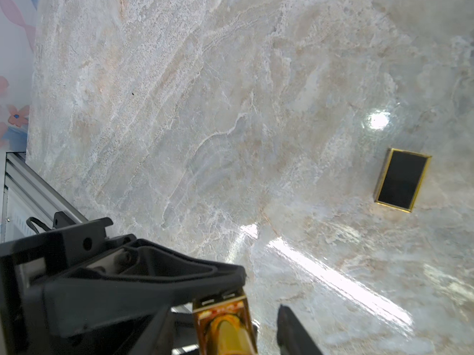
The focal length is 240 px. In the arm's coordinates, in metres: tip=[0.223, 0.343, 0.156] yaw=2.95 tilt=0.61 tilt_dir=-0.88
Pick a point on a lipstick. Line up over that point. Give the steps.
Lipstick: at (227, 340)
Going straight down, the gripper lands at: (229, 317)
Offset right in the image ≈ 0.007 m
Offset up in the image ≈ 0.002 m
Image right, in the arm's axes = (cos(yaw), sin(yaw)) = (cos(2.95), sin(2.95)) = (-0.982, 0.190)
Image up, in the arm's axes = (-sin(yaw), cos(yaw)) = (-0.190, -0.982)
Move = offset right * image right + offset up * image up = 0.007 * (-0.982, 0.190) + 0.002 * (-0.190, -0.982) = (-0.007, -0.001) m
Target = tip + move = (0.223, 0.343) + (-0.007, -0.001) = (0.216, 0.342) m
Length of the move = sqrt((-0.007)^2 + (-0.001)^2) = 0.007 m
Lined up to begin with (within 0.02 m)? 0.007 < 0.02, so yes
